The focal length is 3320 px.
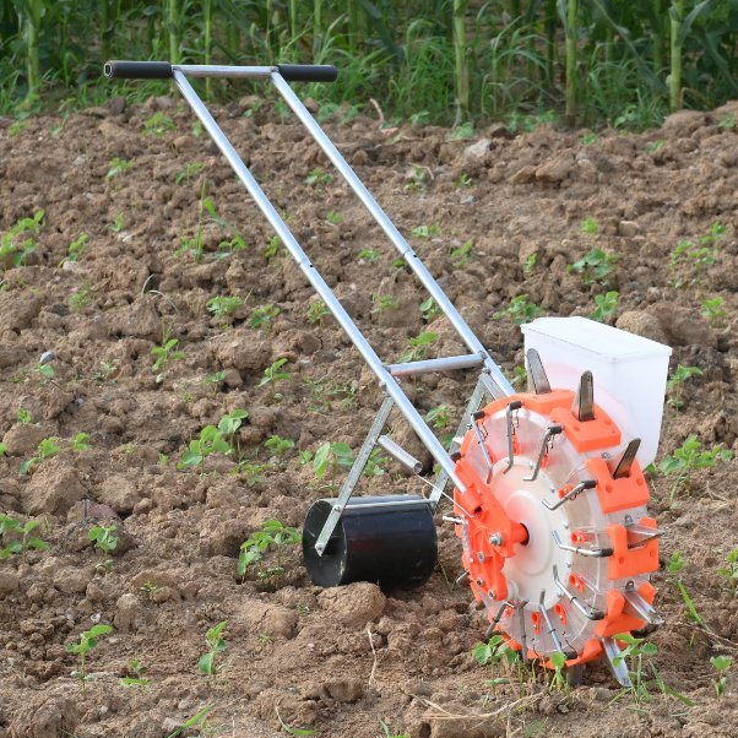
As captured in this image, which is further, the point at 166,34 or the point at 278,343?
the point at 166,34

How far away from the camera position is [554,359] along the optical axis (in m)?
6.80

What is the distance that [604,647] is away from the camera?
6.68 meters

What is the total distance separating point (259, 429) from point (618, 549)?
3.39 m

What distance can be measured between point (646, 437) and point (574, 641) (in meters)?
0.44

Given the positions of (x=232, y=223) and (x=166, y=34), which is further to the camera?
(x=166, y=34)

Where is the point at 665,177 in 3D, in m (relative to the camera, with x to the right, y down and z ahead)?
(1.17, -0.76, 13.15)

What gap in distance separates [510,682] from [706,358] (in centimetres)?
344

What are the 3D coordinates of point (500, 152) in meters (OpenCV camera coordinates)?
(0.55, -0.91, 13.87)

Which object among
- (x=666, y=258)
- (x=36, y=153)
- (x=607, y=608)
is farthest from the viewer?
(x=36, y=153)

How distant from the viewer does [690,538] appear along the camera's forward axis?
8.22m

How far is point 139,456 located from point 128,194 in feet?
12.7

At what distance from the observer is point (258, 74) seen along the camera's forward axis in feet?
29.6

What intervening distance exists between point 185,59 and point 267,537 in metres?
7.90

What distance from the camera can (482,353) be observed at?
7.48 meters

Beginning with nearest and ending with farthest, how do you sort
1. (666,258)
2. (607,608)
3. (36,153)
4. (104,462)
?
1. (607,608)
2. (104,462)
3. (666,258)
4. (36,153)

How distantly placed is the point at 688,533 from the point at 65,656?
170 centimetres

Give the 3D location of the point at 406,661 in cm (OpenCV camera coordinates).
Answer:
(8, 64, 723)

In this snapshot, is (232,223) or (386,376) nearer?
(386,376)

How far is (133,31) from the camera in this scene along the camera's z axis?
16.6 meters

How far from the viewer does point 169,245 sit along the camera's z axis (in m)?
12.2

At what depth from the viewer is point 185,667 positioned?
7316 mm

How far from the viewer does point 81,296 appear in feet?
37.9
